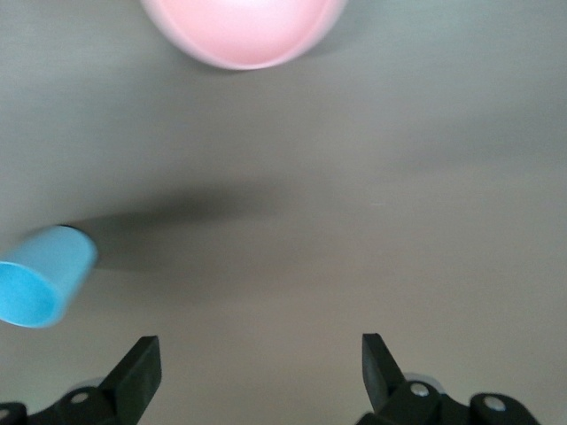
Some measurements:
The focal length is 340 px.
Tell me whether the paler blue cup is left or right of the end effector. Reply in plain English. Relative to the gripper, the paler blue cup is on the left.
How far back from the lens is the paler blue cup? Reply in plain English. The paler blue cup has a depth from the camera of 11.6 inches.
